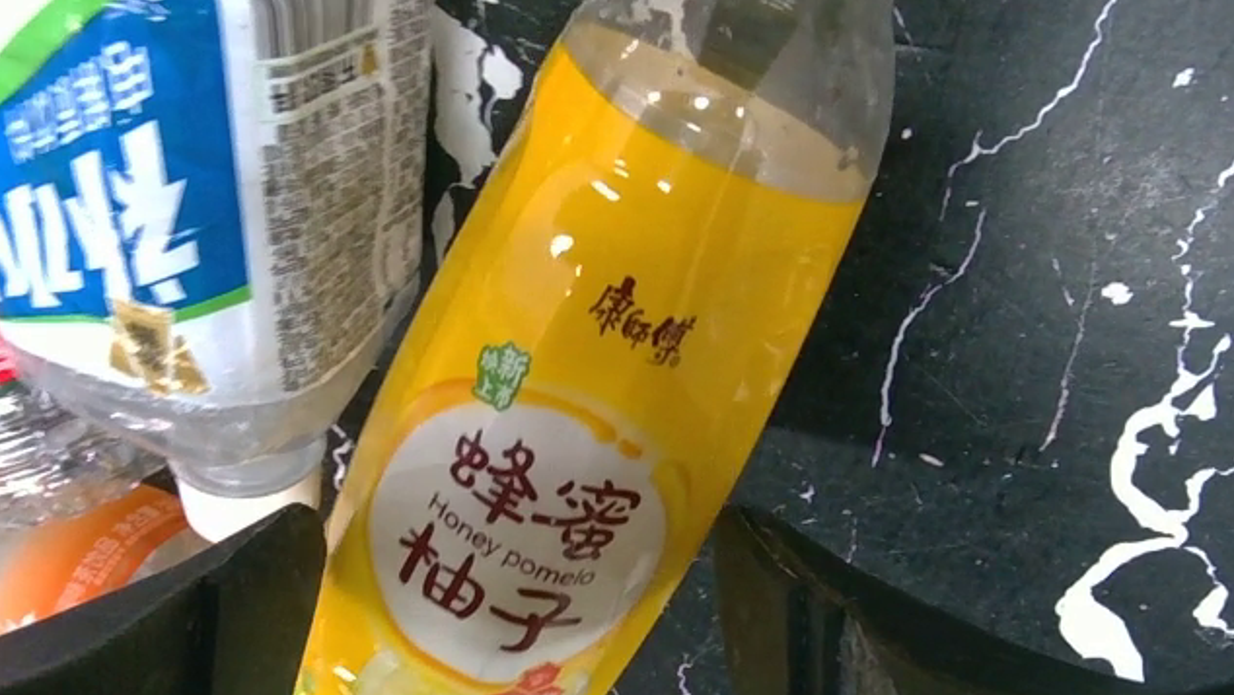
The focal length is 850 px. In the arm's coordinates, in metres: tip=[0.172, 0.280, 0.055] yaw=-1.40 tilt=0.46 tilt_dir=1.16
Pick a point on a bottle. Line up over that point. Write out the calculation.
Bottle: at (604, 339)
Where the gripper would land: (514, 522)
Gap right in the image ~ 0.018 m
Gap up in the image ~ 0.047 m
Image right, in the arm's axes = (cos(yaw), sin(yaw)) = (cos(-1.40), sin(-1.40)) = (0.170, -0.985)
Image up, in the arm's axes = (-sin(yaw), cos(yaw)) = (0.985, 0.170)
Move = gap right * image right + gap up * image up = 0.018 * (0.170, -0.985) + 0.047 * (0.985, 0.170) = (0.049, -0.010) m
Target = tip + move = (0.172, 0.280) + (0.049, -0.010) = (0.221, 0.270) m
Distance to move = sqrt(0.049**2 + (-0.010)**2) = 0.050 m
Lined up to begin with (within 0.02 m)? 0.050 >= 0.02, so no
